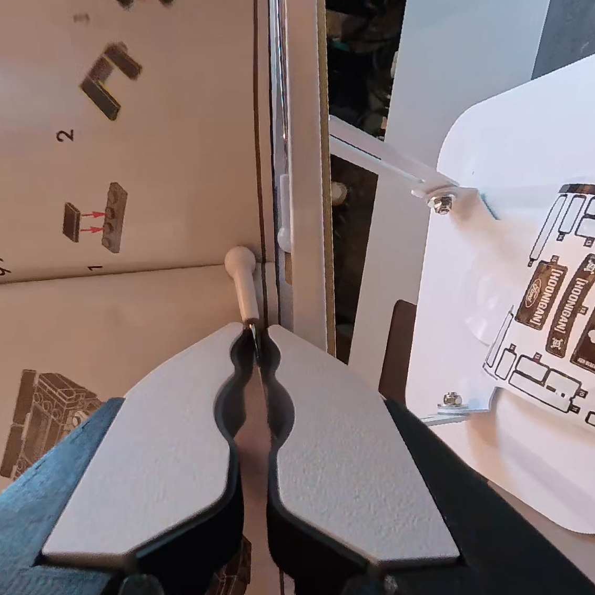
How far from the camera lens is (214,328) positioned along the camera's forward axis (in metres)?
0.14

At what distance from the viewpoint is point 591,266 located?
0.21 metres

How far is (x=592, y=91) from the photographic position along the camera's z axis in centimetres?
23.2

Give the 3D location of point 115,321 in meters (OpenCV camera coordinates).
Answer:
(-0.062, 0.010, 0.137)

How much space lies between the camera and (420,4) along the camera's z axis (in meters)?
0.38

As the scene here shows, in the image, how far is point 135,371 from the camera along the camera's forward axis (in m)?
0.14

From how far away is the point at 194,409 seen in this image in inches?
3.40

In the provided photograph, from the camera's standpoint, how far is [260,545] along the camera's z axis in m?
0.14

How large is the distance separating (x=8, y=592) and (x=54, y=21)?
158 millimetres

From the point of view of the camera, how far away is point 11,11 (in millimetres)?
140

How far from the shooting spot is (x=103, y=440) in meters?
0.08

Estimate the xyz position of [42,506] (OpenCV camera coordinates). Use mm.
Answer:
(-42, 35, 61)

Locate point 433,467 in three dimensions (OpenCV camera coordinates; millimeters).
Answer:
(25, 33, 77)
